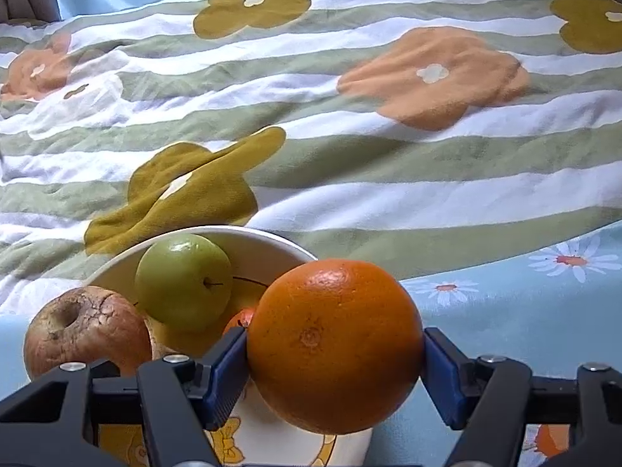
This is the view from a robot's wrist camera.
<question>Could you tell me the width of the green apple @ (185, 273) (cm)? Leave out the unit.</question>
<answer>5.4</answer>
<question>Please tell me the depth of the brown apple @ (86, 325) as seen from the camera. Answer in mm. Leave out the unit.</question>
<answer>212</answer>
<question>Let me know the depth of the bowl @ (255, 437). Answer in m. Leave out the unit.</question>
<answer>0.223</answer>
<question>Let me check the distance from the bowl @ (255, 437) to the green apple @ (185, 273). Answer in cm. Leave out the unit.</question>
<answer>9.3</answer>
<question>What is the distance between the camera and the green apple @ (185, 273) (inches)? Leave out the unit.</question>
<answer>9.6</answer>
